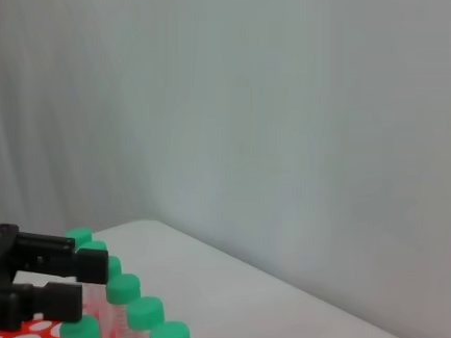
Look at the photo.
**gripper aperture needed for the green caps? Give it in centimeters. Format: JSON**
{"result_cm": 2.0}

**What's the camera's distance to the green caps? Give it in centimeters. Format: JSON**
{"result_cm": 38.0}

